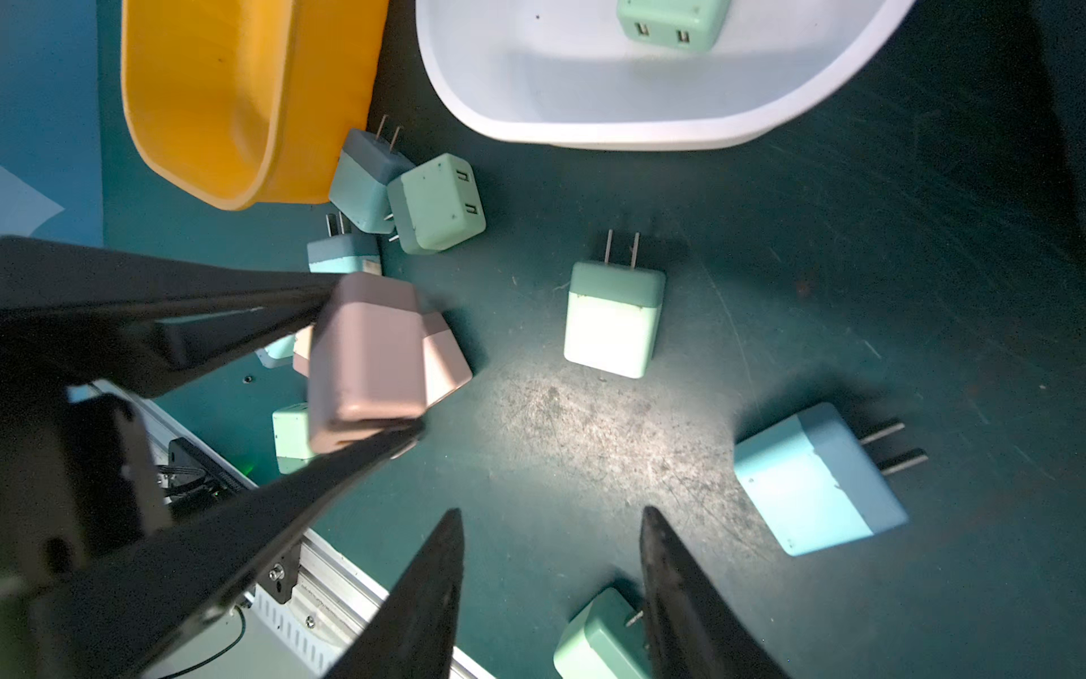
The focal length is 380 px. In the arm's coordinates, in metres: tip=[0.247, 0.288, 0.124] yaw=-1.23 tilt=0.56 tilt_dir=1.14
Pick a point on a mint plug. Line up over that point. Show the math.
Mint plug: pixel (593, 641)
Where the gripper would land: (642, 411)
Offset right in the picture ≈ -0.017 m
Offset up in the picture ≈ -0.108 m
Picture right, in the arm's axes = (cos(yaw), sin(yaw)) = (cos(-1.23), sin(-1.23)) = (0.334, -0.942)
Picture up, in the arm's axes = (-sin(yaw), cos(yaw)) = (0.942, 0.334)
Move = offset right * picture right + offset up * picture up = -0.017 * (0.334, -0.942) + (-0.108) * (0.942, 0.334) = (-0.107, -0.020) m
Goal = tip + move = (0.247, 0.288) + (-0.107, -0.020) = (0.140, 0.268) m
Distance to move = sqrt((-0.107)^2 + (-0.020)^2) = 0.109 m
Lined up to begin with (within 0.02 m)? 0.109 >= 0.02, so no
